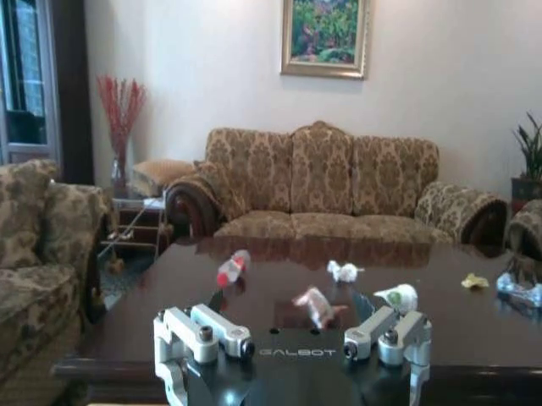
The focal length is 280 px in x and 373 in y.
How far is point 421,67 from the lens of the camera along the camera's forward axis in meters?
2.70

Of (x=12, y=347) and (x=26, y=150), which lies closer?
(x=12, y=347)

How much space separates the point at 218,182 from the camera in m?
2.01

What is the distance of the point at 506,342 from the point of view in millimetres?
707

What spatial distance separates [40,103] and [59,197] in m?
1.49

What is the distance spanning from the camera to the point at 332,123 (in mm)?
2757

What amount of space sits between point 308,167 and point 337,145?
309 millimetres

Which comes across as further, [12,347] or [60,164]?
[60,164]

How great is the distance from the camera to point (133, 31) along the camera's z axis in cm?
262.6

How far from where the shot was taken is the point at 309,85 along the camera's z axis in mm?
2718

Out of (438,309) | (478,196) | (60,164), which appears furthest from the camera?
(60,164)

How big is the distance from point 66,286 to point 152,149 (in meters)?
1.79

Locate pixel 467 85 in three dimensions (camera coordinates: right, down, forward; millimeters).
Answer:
(1932, -892, 2720)

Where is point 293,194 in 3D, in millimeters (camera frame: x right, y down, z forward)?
(174, -67, 2442)

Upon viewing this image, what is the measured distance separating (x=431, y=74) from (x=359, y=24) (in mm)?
816

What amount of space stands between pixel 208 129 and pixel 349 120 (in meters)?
1.41

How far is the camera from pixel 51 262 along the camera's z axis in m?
1.25

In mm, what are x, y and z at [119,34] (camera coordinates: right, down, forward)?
(-1479, -1231, 2627)

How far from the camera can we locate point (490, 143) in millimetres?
2774

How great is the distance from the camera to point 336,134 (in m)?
2.51

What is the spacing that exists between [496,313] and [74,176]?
2.97 metres

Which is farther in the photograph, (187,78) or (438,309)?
(187,78)

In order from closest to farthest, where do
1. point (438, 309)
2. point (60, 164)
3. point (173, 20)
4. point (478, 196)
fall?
point (438, 309) < point (478, 196) < point (60, 164) < point (173, 20)
